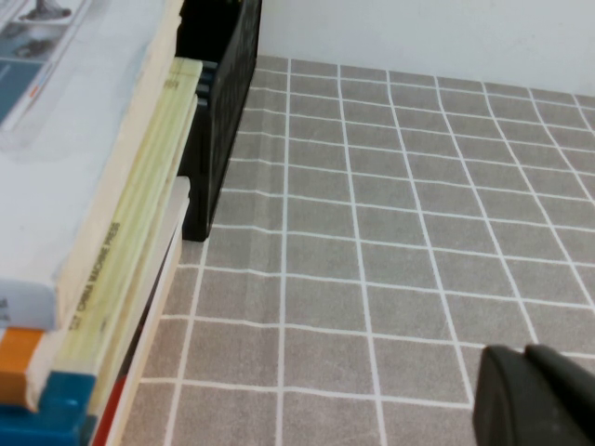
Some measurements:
Prompt: Of pixel 234,382 and pixel 531,94, which one is farther from the camera?
Response: pixel 531,94

Prompt: I want the one farther from the camera, pixel 287,425 or pixel 279,168.
Response: pixel 279,168

Prompt: What's the depth to pixel 365,76 (inches)? Roughly is fine. Number only.
Response: 22

Prompt: Depth check: is pixel 418,216 in front of pixel 199,333 from the camera's point of view? Write 1 for yes and 0 for no.
Response: 0

Prompt: Checking: how far is pixel 365,76 from pixel 287,425 (inches)? Roughly is fine. Number only.
Response: 16

Prompt: How far does pixel 199,333 sit from pixel 531,94 (inches)? Roughly is fine. Number only.
Response: 18

Prompt: I'd like to know the distance between pixel 418,216 and pixel 234,382. In inches, please. Roughly is fine. Number only.
Response: 8

